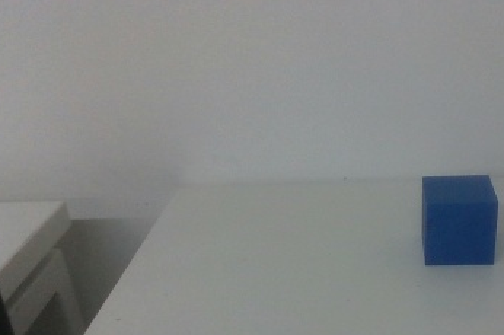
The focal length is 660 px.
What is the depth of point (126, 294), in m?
0.473
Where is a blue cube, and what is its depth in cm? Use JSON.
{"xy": [459, 219], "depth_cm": 45.5}
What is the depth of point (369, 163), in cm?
62.0
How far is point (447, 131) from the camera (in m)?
0.599
